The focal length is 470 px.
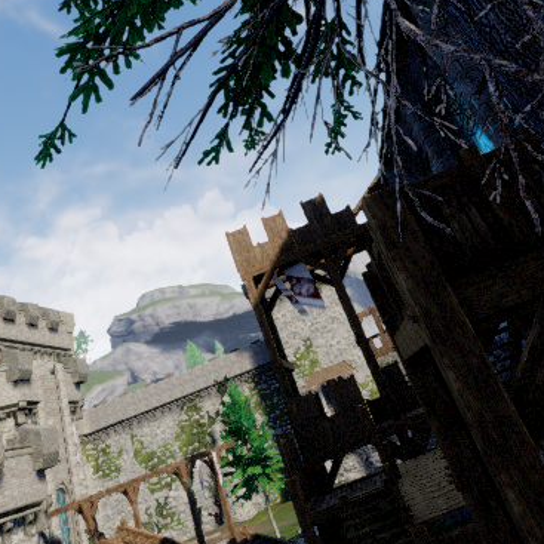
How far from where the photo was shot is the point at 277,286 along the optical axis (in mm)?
22893

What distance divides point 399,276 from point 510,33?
2.66 m

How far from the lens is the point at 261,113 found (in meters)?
3.69

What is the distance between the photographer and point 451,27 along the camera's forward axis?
7920mm

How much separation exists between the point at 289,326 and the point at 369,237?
33.7 meters

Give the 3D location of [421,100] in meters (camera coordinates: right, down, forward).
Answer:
(3.60, -4.17, 10.93)

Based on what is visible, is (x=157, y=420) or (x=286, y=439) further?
(x=157, y=420)

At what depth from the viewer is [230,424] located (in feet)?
128

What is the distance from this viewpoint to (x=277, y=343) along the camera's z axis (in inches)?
963

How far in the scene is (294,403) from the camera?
20791 mm

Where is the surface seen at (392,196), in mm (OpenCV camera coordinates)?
(1114, -725, 4363)

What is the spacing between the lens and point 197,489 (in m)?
56.9

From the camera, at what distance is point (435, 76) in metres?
9.39

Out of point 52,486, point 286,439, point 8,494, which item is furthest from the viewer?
point 52,486

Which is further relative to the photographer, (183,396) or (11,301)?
(183,396)

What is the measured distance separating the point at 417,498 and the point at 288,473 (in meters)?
4.89

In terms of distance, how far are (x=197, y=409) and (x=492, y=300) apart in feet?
190

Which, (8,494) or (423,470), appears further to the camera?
(8,494)

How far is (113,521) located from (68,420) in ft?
89.3

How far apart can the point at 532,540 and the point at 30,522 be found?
26.2 meters

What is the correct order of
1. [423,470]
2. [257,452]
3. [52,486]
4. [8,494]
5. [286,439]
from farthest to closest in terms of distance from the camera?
[257,452] > [52,486] > [8,494] > [286,439] > [423,470]

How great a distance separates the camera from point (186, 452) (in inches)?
2281

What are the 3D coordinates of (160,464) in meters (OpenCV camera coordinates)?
(-12.68, 21.21, 58.15)
